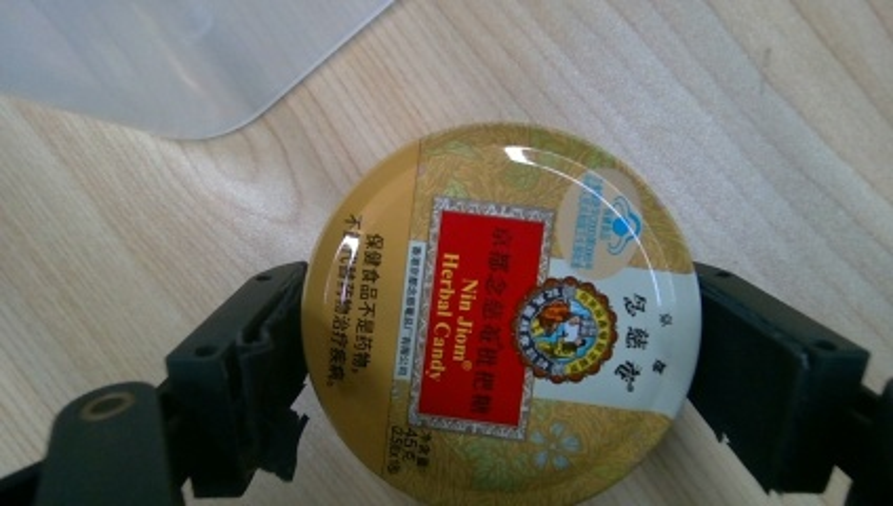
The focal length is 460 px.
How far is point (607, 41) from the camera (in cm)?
9.9
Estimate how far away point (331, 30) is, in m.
0.101
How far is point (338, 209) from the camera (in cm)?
7.2
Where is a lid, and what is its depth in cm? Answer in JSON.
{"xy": [504, 302], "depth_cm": 6.9}
